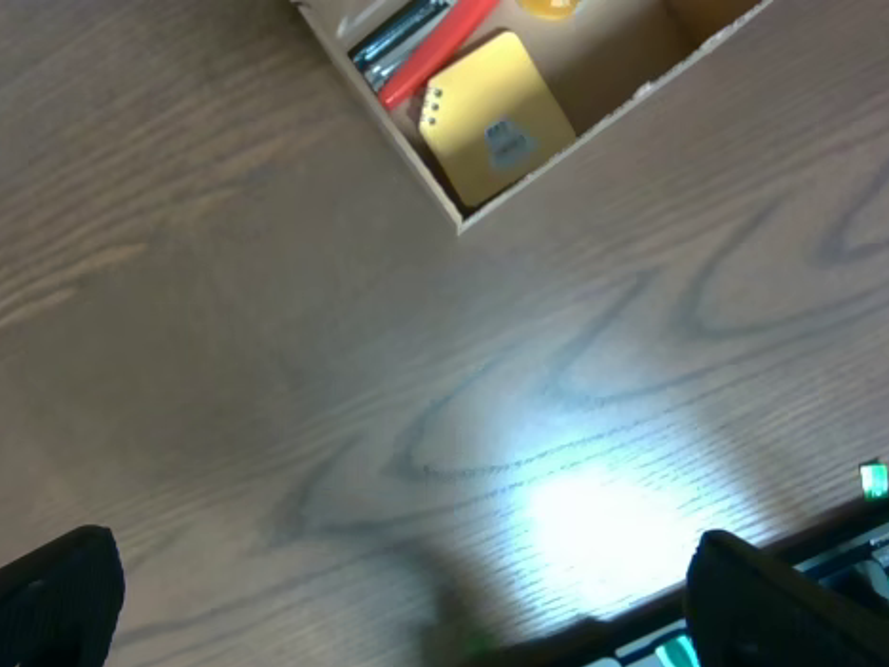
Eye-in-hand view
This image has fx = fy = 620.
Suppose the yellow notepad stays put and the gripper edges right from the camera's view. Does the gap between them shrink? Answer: yes
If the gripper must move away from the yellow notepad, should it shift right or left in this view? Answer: left
